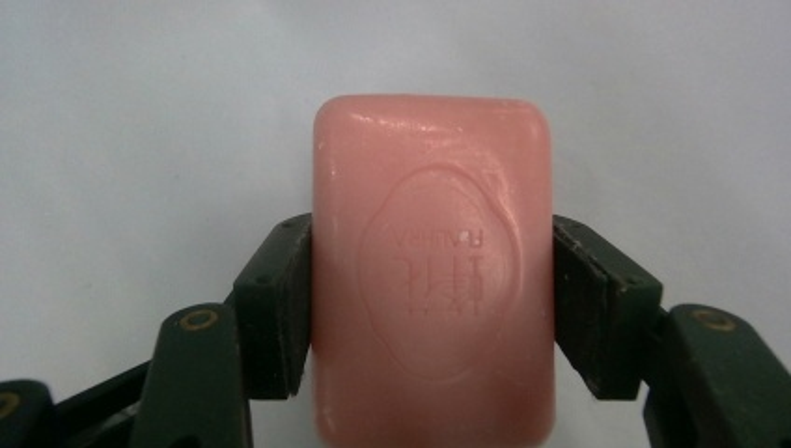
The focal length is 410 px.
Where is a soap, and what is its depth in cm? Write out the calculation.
Location: (431, 327)
Edge pixels: (312, 271), (551, 271)
Span in the image = 551 - 312 = 239 px
Real span: about 5.0 cm
Depth = focal length * real span / span in the image = 410 * 5.0 / 239 = 8.6 cm
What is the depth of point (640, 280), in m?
0.067
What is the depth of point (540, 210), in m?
0.084
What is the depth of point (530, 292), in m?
0.082
